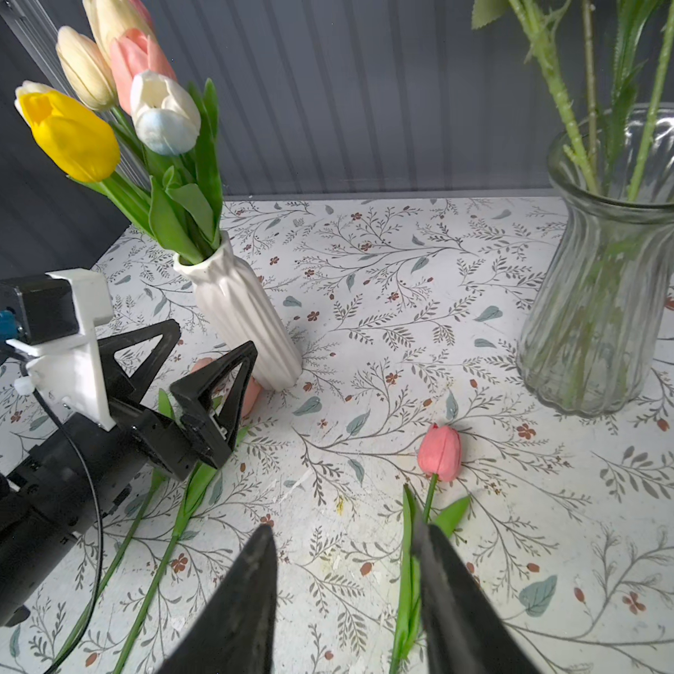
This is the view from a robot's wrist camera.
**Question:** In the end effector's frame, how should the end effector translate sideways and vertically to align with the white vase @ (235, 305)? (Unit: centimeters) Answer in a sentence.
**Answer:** To line the gripper up with the white vase @ (235, 305) in its own frame, it should move 10.7 centimeters to the left and 4.5 centimeters down.

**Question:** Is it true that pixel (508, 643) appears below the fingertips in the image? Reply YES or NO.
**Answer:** YES.

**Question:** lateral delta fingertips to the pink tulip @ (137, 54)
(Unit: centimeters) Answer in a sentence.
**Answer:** Relative to the jaws, the side-to-side position of the pink tulip @ (137, 54) is 11.4 centimeters to the left.

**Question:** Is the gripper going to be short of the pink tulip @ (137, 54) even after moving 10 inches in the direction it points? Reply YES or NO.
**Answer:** NO

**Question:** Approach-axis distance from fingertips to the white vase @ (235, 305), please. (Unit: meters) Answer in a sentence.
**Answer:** The gripper's remaining advance to be level with the white vase @ (235, 305) is 0.251 meters.

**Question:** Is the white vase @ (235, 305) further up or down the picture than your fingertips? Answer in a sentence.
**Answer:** In the picture, the white vase @ (235, 305) appears further up.

